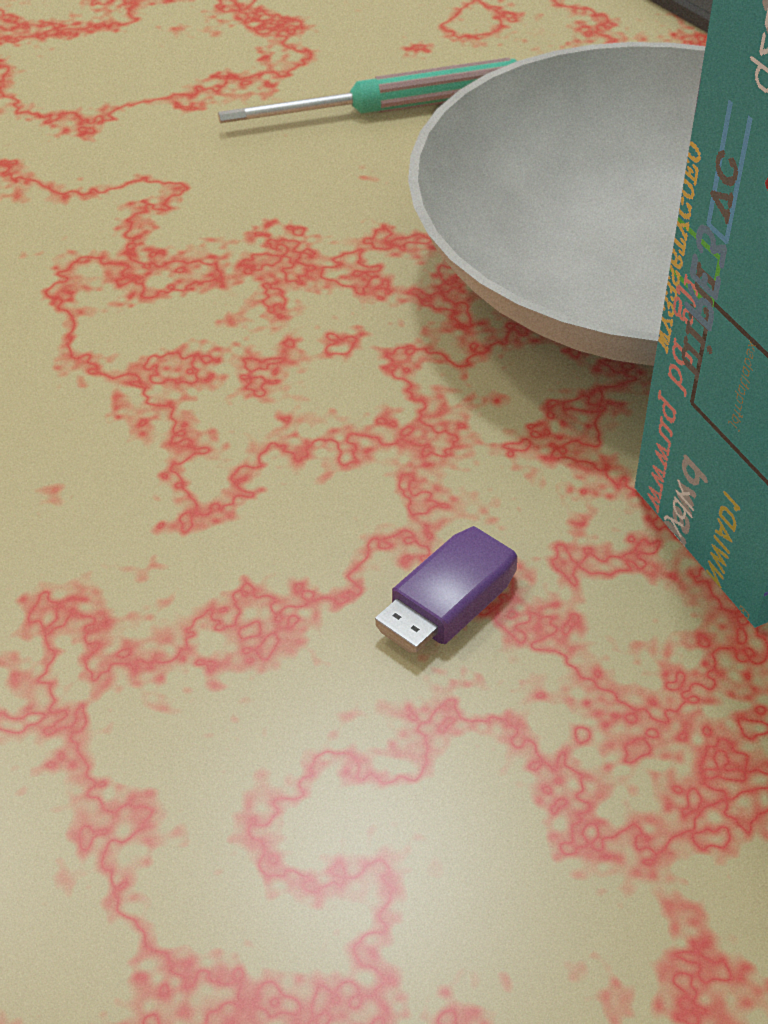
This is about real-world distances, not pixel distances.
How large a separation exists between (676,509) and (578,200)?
153mm

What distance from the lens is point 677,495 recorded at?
0.39 metres

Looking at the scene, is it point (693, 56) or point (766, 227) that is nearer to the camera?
point (766, 227)

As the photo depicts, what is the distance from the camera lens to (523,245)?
0.49m

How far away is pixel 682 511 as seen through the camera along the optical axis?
1.294 ft

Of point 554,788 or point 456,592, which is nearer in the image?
point 554,788

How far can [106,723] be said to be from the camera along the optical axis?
0.36 metres

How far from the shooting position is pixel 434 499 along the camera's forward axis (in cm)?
41.4

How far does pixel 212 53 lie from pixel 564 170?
164 mm

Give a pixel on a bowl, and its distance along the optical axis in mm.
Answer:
(565, 189), 506 mm

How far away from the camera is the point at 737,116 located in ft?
1.03

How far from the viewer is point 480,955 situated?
32.0cm

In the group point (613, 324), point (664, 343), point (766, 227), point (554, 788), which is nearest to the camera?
point (766, 227)

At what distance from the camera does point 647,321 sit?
1.510ft

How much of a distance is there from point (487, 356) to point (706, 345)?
0.11 metres

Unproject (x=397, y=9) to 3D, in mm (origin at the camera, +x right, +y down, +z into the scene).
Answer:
(6, -209, 606)

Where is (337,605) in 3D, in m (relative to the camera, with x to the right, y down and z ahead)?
(-0.012, 0.025, 0.388)

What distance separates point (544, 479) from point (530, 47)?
0.24 meters
